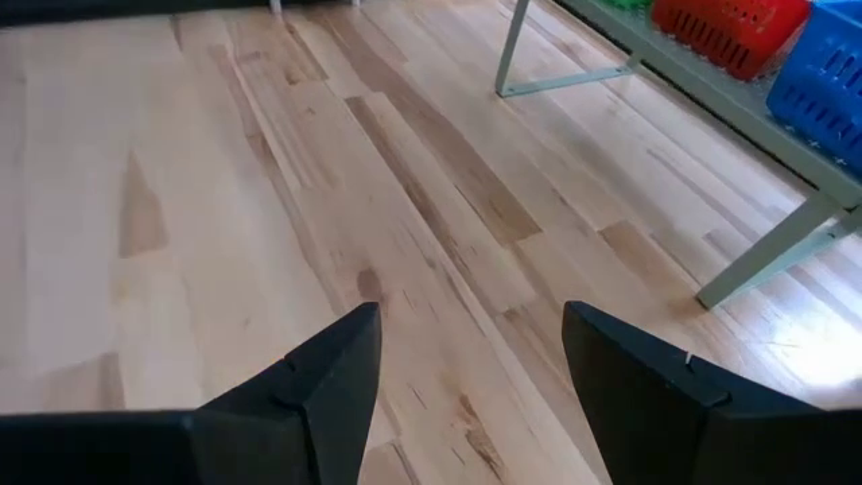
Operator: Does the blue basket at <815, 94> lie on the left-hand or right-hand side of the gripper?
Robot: Right.
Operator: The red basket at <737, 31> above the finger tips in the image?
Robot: Yes.
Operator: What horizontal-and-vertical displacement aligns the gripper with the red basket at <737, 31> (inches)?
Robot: Right 7.1 inches and up 3.3 inches.
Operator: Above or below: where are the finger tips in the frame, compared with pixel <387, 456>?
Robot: Above.
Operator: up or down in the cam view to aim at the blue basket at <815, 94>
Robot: Up.
